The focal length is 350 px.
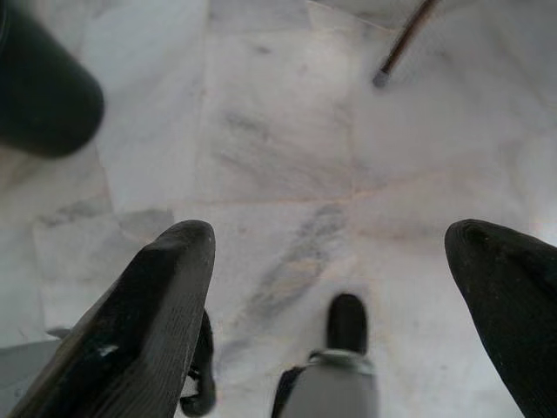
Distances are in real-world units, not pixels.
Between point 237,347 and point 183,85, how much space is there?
56.5cm

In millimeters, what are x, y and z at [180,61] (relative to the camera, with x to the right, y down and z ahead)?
(-218, -322, 810)

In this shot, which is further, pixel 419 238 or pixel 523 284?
pixel 419 238

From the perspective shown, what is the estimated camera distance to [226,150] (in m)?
0.73

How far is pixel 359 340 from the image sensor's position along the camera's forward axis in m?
0.60

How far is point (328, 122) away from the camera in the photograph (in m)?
0.71

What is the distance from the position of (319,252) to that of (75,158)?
60.6cm

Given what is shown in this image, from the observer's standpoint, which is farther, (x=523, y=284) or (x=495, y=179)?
(x=495, y=179)

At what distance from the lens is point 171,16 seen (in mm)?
839

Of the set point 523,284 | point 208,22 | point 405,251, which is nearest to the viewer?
point 523,284

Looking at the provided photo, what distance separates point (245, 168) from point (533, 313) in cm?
66.9

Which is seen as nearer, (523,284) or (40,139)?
(523,284)

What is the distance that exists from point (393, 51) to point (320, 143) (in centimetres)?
21.8

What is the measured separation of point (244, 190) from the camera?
712 mm

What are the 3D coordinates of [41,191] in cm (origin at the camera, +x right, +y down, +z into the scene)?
(-54.8, -2.6, 82.9)

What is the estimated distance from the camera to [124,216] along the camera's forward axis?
750 millimetres

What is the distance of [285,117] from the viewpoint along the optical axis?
728 millimetres

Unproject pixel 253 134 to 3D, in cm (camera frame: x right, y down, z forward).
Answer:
(-4.6, -14.0, 73.2)

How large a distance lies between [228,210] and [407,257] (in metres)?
0.35

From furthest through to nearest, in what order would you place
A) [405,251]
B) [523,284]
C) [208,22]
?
[208,22] > [405,251] > [523,284]

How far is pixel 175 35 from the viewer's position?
32.60 inches

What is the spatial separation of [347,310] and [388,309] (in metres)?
0.07

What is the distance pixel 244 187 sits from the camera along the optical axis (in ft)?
2.34
